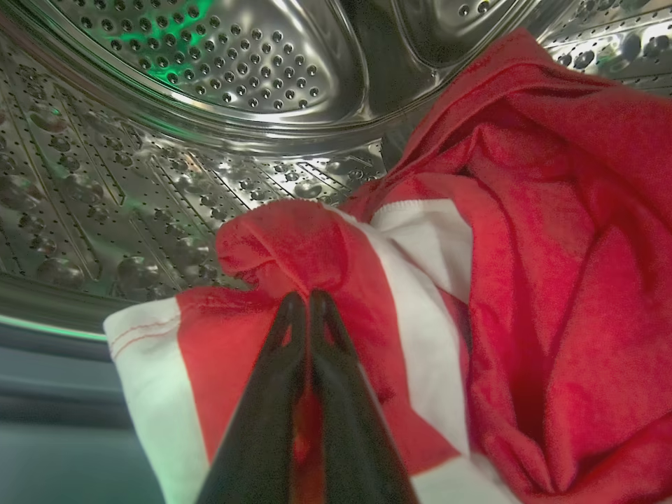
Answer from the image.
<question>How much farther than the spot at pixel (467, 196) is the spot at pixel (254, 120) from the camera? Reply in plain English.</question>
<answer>That's about 27.0 cm.</answer>
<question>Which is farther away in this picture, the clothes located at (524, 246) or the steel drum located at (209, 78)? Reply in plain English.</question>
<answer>The steel drum sits farther back.</answer>
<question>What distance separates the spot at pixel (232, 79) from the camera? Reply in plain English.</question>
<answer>Roughly 36.0 cm from the viewpoint.</answer>
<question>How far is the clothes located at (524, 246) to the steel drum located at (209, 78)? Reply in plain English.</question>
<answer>About 36.1 cm, straight-line.</answer>
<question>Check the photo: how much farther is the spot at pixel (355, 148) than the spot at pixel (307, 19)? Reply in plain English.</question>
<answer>The spot at pixel (355, 148) is farther by 5.1 cm.</answer>
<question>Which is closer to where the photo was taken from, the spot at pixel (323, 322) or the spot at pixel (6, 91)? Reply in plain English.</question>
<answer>The spot at pixel (323, 322).</answer>
